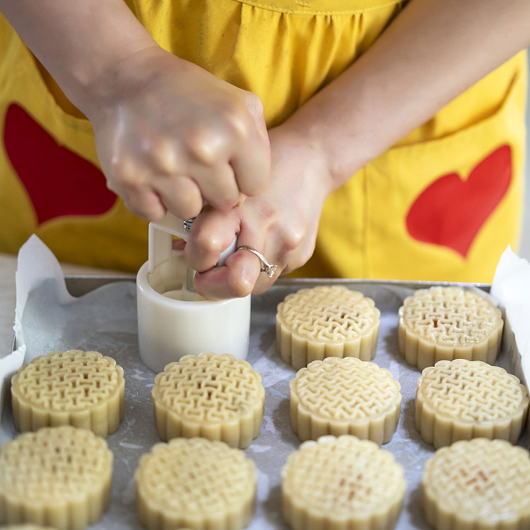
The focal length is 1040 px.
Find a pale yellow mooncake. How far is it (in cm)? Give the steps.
Position in the image: (69, 392)
Opposite edges: (11, 393), (124, 391)
Apparent size = √((124 - 11)² + (393 - 391)²) = 113 px
True size ≈ 5.9 cm
Depth = focal length × true size / apparent size = 1040 × 5.9 / 113 = 54.3 cm
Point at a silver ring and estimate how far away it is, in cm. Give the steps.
Position in the image: (264, 261)
Opposite edges: (242, 245), (274, 272)
Apparent size = √((274 - 242)² + (272 - 245)²) = 42 px
True size ≈ 2.3 cm
Depth = focal length × true size / apparent size = 1040 × 2.3 / 42 = 57.0 cm
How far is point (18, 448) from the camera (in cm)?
49.9
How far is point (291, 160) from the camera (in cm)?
58.9
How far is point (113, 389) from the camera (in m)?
0.540
